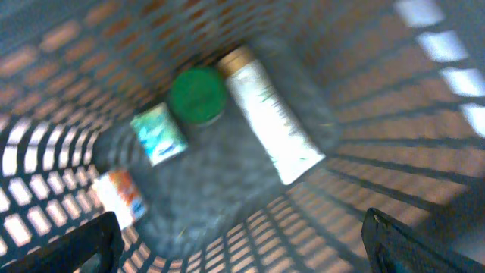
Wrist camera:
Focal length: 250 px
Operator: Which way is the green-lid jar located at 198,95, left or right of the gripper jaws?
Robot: Left
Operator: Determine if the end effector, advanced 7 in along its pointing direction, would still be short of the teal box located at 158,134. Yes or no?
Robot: Yes
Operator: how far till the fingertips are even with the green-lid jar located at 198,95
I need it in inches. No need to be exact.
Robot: Around 9 in
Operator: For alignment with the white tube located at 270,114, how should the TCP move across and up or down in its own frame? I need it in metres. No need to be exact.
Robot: Right 0.04 m / down 0.05 m
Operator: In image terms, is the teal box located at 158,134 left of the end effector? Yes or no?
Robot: Yes
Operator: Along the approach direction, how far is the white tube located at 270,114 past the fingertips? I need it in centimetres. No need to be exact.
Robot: Around 26 cm
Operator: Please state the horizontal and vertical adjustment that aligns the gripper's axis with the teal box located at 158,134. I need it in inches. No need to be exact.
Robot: Left 5 in / down 3 in
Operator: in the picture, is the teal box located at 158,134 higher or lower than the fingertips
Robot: Higher
